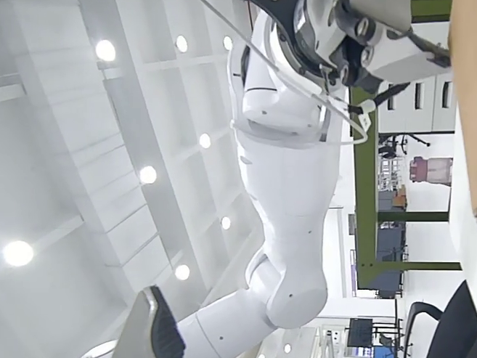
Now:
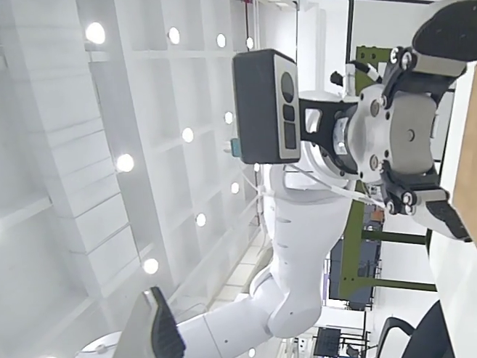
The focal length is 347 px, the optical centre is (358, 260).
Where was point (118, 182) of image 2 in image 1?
[144, 194]
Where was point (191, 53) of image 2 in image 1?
[200, 59]
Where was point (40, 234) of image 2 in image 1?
[76, 252]
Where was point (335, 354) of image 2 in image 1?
[368, 343]
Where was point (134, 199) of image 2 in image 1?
[160, 209]
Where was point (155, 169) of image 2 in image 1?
[177, 178]
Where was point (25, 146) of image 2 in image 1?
[52, 168]
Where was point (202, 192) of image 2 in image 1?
[224, 195]
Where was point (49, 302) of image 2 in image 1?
[91, 315]
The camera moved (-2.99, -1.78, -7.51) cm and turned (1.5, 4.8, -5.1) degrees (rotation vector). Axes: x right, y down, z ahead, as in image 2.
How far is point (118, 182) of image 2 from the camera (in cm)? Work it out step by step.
In image 1: (144, 194)
Lens distortion: too large to triangulate
Depth by eye: about 464.6 cm
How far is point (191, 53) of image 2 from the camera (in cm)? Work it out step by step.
In image 1: (200, 59)
Lens distortion: too large to triangulate
Depth by eye: about 507.6 cm
